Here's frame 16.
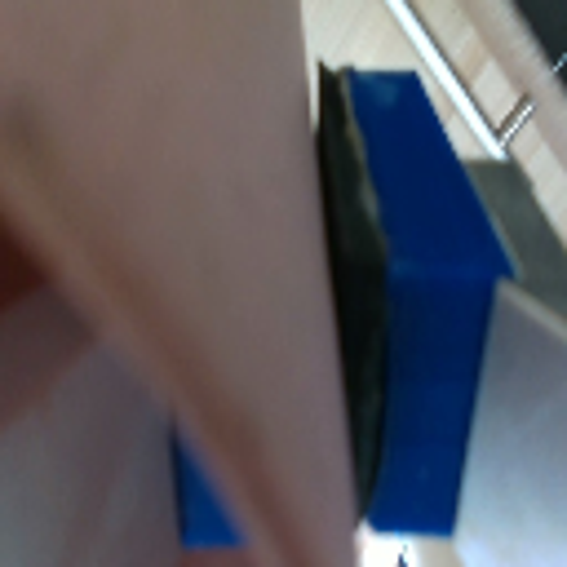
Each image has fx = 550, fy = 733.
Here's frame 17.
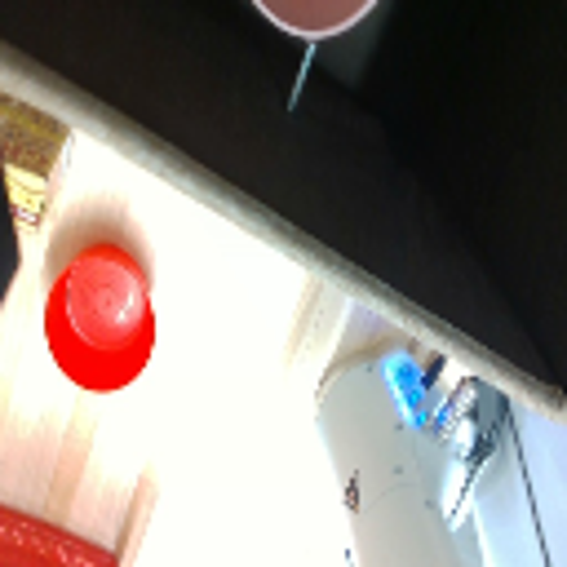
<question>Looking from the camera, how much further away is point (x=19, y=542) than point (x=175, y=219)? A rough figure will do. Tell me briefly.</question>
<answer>Estimated 125 mm.</answer>
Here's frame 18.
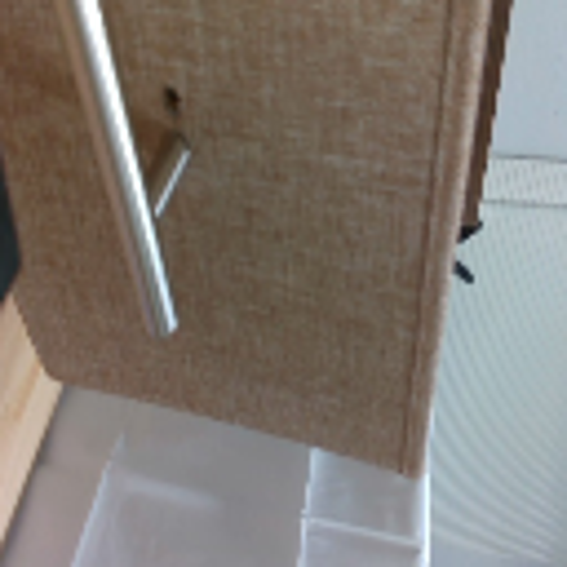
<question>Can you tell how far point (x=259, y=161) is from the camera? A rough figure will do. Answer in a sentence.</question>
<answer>The depth is 184 mm.</answer>
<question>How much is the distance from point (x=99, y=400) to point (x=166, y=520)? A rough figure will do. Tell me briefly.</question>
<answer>roughly 159 mm</answer>
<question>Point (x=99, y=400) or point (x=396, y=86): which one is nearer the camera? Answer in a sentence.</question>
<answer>Point (x=396, y=86) is closest.</answer>
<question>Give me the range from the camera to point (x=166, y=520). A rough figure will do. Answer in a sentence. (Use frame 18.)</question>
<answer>Its depth is about 627 mm.</answer>
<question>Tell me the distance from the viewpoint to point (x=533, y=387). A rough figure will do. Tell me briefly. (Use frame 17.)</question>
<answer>Approximately 222 mm.</answer>
